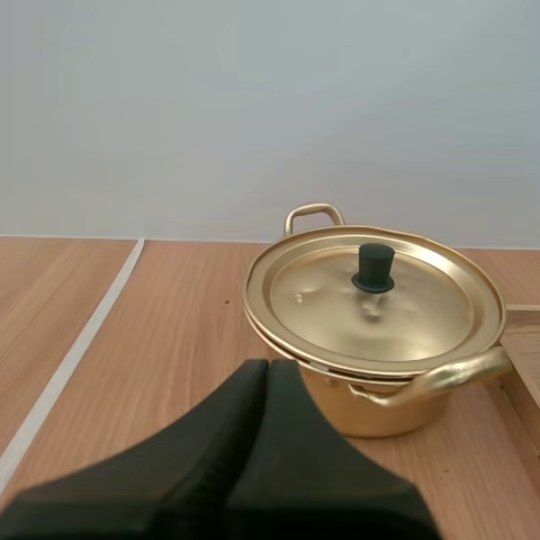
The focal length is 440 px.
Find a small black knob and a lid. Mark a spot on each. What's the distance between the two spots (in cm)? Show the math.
Small black knob: pixel (374, 280), depth ≈ 27.8 cm
Lid: pixel (361, 300), depth ≈ 27.2 cm
Gap in the image plane ≈ 1.5 cm
Depth gap = 27.8 - 27.2 = 0.6 cm
Total distance = √(gap in the image plane² + depth gap²) = √(1.5² + 0.6²) = 1.6 cm
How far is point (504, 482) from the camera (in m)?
0.25
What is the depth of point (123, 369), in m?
0.31
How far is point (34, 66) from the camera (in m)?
0.39
